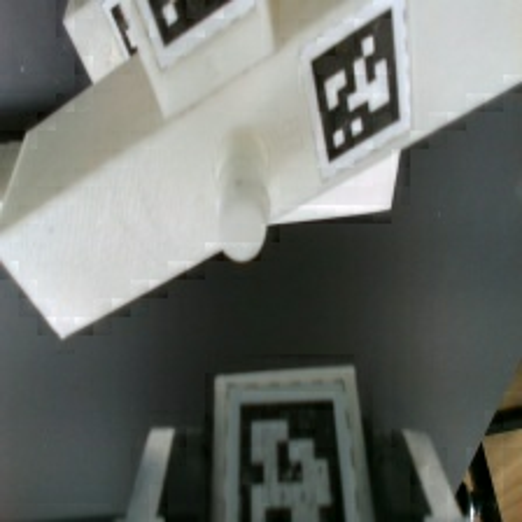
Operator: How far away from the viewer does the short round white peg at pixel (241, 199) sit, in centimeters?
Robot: Approx. 8.9 cm.
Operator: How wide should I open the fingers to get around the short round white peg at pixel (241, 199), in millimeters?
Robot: Approx. 11 mm.
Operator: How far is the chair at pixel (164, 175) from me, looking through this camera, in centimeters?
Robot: Approx. 10.2 cm.
